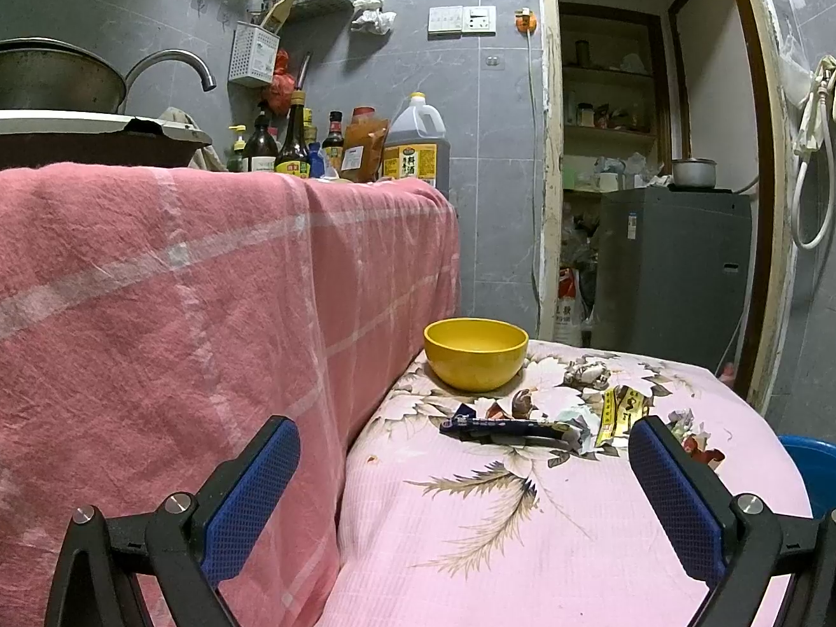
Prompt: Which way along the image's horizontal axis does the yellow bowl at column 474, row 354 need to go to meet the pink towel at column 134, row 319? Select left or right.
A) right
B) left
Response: B

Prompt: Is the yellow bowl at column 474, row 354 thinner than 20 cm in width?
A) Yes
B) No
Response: A

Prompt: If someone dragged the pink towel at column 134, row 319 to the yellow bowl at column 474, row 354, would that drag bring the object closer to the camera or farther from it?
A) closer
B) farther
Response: B

